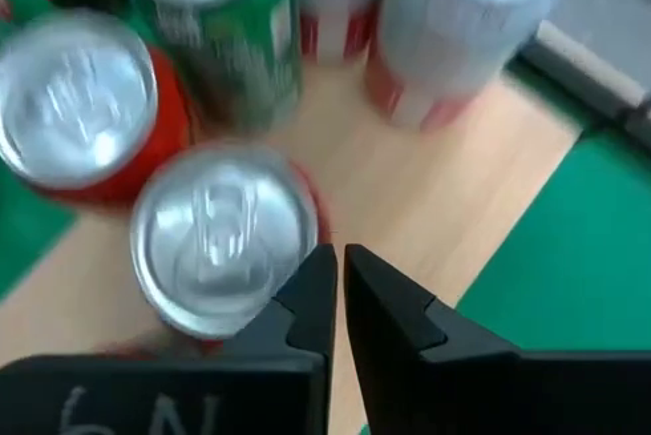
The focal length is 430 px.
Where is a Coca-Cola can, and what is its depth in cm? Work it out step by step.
Location: (83, 100)
Endpoints: (18, 175), (145, 45)
Size in the image = sqrt((145 - 18)**2 + (175 - 45)**2) = 182 px
Real size ~ 5.7 cm
Depth = focal length * real size / size in the image = 430 * 5.7 / 182 = 13.5 cm
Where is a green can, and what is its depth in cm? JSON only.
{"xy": [218, 1], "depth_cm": 14.4}
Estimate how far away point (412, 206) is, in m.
0.251
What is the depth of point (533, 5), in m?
0.148
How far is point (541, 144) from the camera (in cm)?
25.9
